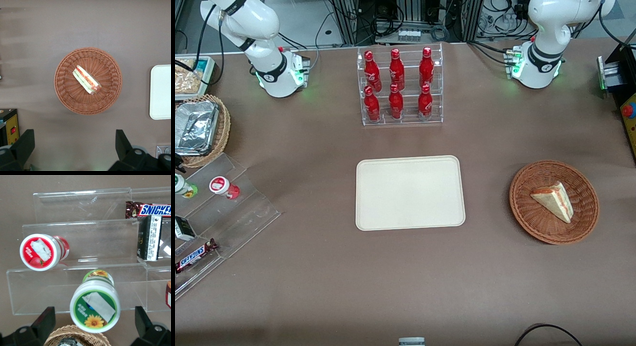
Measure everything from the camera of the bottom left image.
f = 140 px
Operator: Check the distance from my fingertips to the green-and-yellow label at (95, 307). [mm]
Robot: 12 mm
